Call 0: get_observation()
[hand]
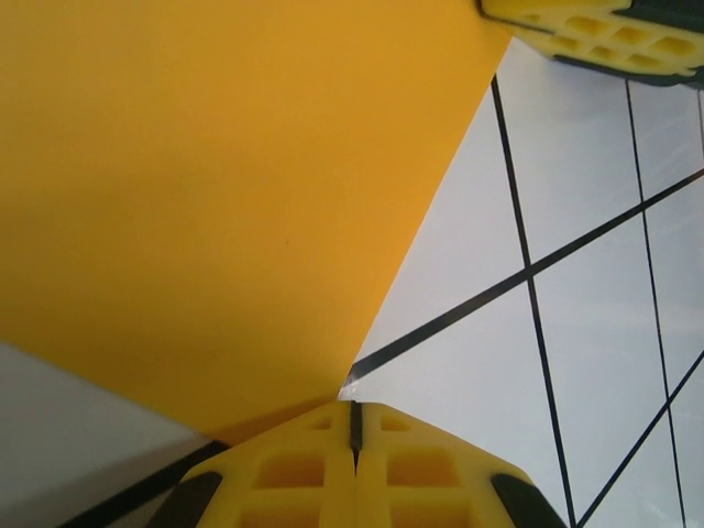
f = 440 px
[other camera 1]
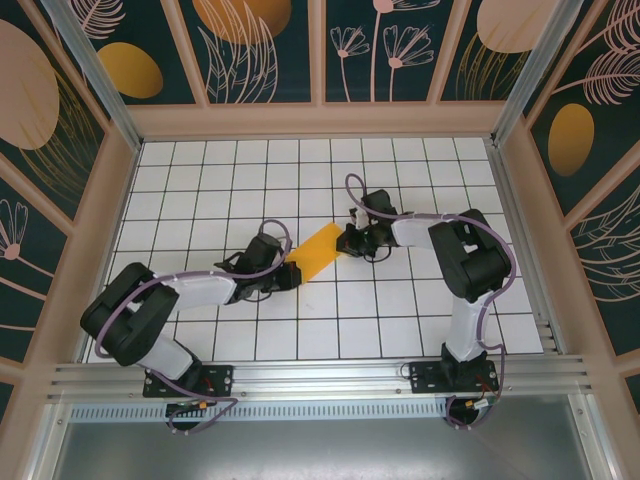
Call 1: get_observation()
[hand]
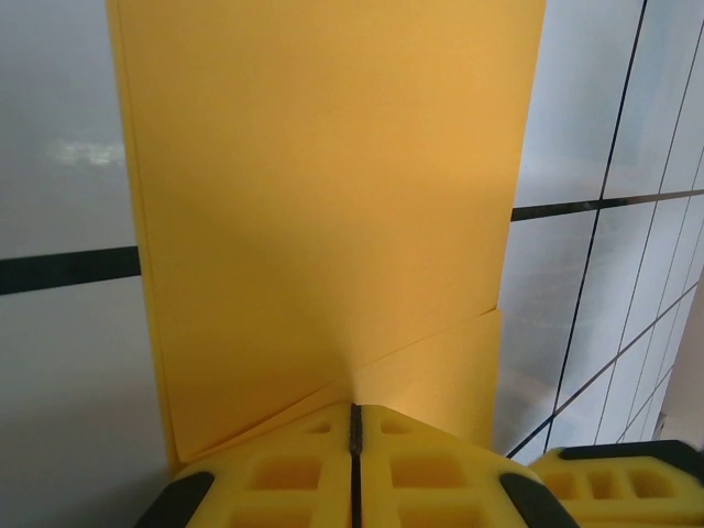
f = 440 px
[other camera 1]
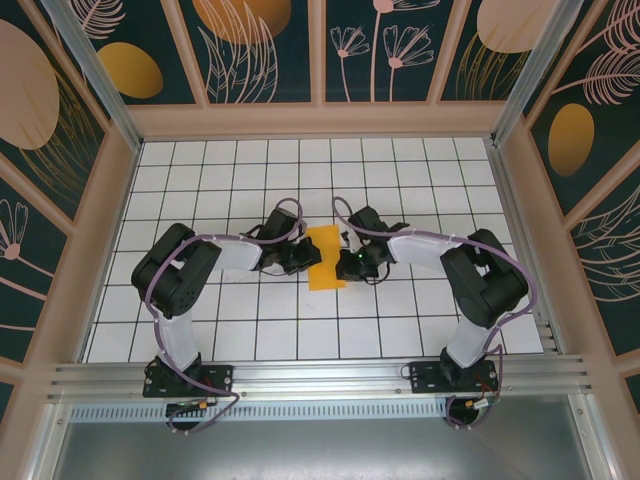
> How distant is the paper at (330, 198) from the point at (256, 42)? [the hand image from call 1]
1.1 in
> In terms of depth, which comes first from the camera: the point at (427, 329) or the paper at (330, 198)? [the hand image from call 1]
The paper at (330, 198)
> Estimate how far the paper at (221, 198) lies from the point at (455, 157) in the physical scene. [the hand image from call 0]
2.7 in
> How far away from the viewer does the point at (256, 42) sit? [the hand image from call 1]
2.4 in
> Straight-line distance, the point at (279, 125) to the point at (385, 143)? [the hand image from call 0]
1.1 in
